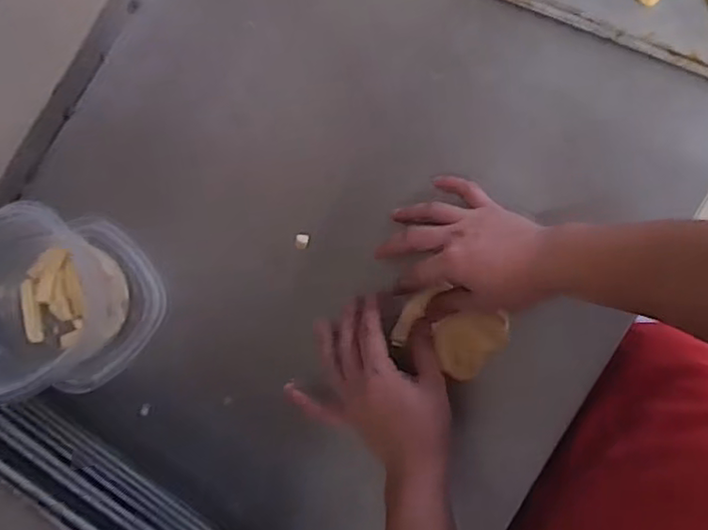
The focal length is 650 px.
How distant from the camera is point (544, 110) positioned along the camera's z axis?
0.611 meters

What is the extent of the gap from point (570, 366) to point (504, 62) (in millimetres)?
306

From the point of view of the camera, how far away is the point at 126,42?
0.788 meters

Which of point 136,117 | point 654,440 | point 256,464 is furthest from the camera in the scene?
point 136,117

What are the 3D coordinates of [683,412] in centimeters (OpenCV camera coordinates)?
(29.7, 13.3, 54.0)

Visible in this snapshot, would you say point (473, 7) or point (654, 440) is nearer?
point (654, 440)

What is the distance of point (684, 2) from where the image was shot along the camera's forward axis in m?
0.558

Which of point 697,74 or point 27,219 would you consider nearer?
point 697,74

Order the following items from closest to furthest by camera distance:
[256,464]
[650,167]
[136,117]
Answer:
[650,167]
[256,464]
[136,117]

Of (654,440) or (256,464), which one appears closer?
(654,440)

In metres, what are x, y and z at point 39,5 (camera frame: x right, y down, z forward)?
(-0.290, -0.253, 0.700)

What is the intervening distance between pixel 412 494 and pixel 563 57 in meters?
0.422

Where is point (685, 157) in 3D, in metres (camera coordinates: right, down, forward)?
(0.317, -0.103, 0.564)

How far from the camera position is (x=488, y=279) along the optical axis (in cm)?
55.6

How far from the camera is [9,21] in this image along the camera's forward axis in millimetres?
688

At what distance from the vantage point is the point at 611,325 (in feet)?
1.874

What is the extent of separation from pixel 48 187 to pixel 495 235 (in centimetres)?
54.5

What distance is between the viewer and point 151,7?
78.1 centimetres

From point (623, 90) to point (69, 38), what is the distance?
0.570 m

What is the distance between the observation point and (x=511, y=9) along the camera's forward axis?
24.31 inches

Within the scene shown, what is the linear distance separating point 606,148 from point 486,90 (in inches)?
5.23

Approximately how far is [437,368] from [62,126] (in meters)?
0.507

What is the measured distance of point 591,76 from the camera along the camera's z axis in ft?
1.945
